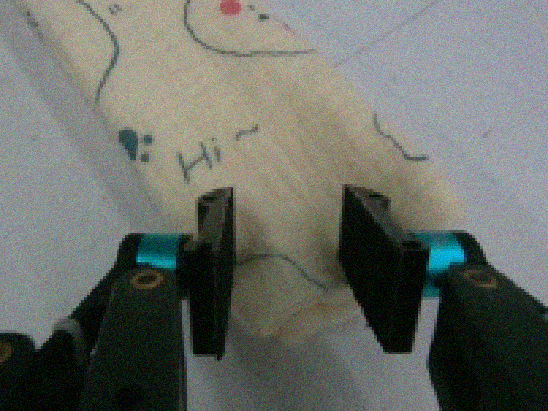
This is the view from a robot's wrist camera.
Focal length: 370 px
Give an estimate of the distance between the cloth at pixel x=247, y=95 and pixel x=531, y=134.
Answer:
3.9 inches
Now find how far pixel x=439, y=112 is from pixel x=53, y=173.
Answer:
5.6 inches
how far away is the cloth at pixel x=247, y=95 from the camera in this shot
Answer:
4.5 inches
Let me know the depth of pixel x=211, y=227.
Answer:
3.0 inches
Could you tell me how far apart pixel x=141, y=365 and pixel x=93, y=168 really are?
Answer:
4.0 inches
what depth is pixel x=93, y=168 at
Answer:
5.2 inches
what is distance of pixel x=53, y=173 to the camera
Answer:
5.1 inches
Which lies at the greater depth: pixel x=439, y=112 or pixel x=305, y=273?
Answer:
pixel x=439, y=112
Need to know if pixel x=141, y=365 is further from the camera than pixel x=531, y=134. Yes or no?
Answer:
no
